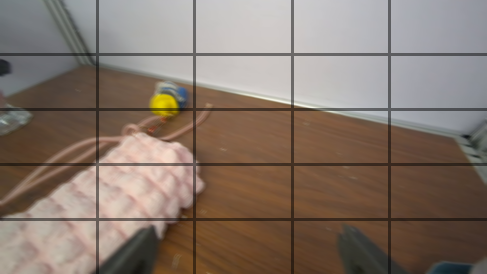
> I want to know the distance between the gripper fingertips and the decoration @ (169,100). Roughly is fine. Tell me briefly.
From the fingertips, the distance to the decoration @ (169,100) comes to 0.41 meters.
